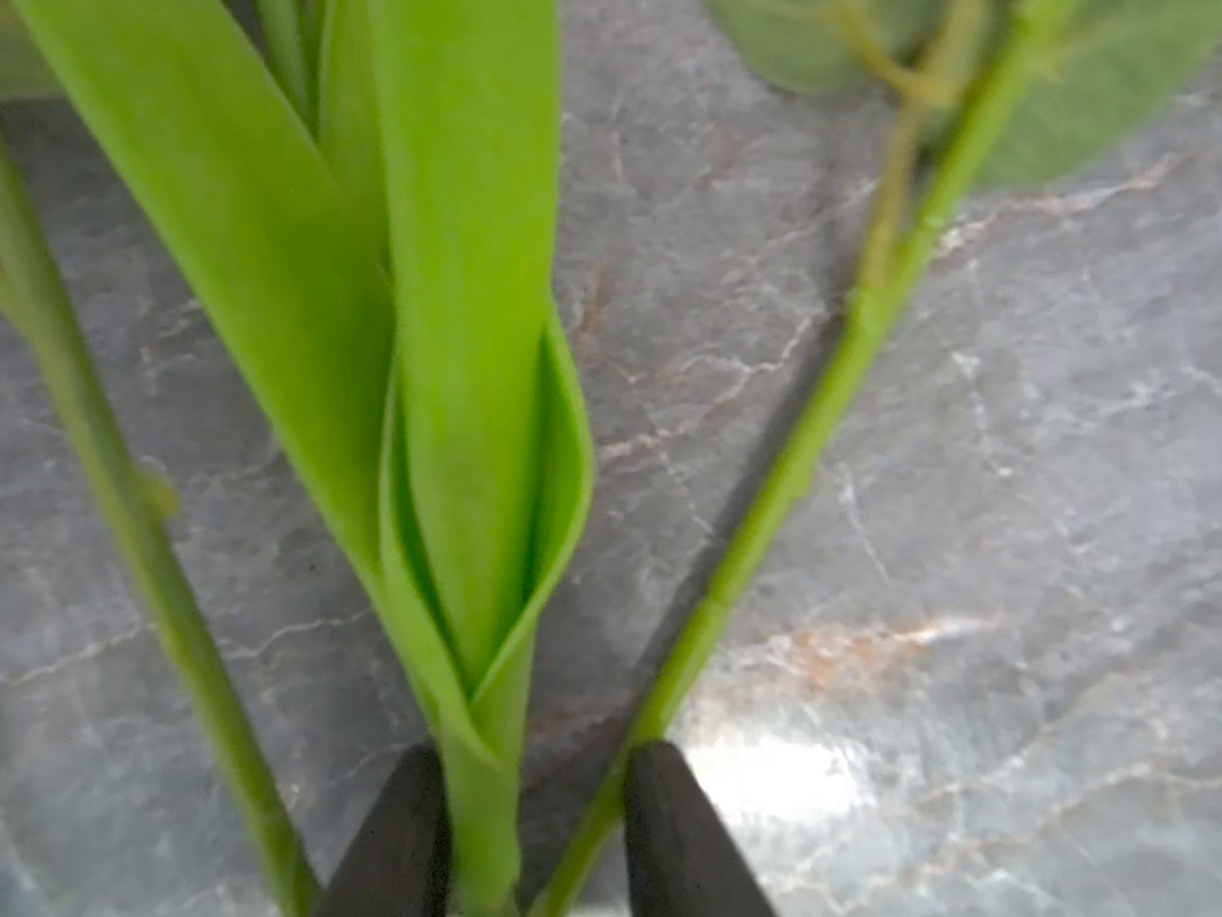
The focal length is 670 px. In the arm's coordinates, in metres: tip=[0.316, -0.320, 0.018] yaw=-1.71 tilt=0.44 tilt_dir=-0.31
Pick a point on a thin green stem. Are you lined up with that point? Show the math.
Thin green stem: pixel (130, 513)
Going straight down, the gripper lands at: (527, 779)
Error right in the image ~ -0.055 m
Error up in the image ~ 0.037 m
Image right, in the arm's axes = (cos(yaw), sin(yaw)) = (cos(-1.71), sin(-1.71)) = (-0.139, -0.990)
Image up, in the arm's axes = (-sin(yaw), cos(yaw)) = (0.990, -0.139)
Move = error right * image right + error up * image up = -0.055 * (-0.139, -0.990) + 0.037 * (0.990, -0.139) = (0.044, 0.049) m
Target = tip + move = (0.316, -0.320) + (0.044, 0.049) = (0.360, -0.271) m
Length of the move = sqrt(0.044**2 + 0.049**2) = 0.066 m
Lined up (within 0.02 m)? 0.066 >= 0.02, so no
